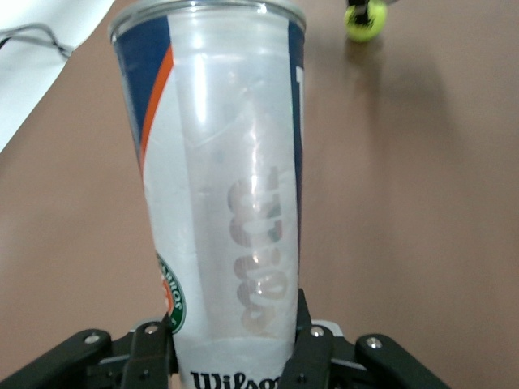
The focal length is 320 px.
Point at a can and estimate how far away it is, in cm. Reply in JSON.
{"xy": [212, 68], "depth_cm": 8.9}
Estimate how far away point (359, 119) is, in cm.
46.8
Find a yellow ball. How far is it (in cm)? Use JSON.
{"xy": [359, 32], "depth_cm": 54.8}
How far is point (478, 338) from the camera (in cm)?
30.8
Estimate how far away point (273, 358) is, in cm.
11.1
